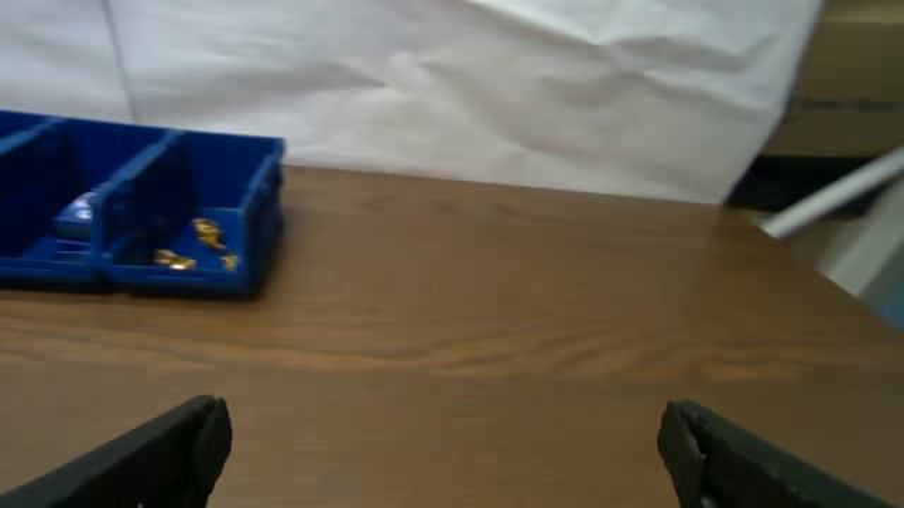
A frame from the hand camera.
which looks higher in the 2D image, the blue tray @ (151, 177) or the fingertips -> the blue tray @ (151, 177)
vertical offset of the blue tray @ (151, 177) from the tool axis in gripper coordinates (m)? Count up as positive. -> -0.045
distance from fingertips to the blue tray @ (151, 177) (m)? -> 0.380
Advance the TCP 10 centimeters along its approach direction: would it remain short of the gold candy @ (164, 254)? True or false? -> true
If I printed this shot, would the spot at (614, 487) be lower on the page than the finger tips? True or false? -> true
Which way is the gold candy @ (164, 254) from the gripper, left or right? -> left
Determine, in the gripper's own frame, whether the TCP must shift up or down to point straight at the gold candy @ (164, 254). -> down
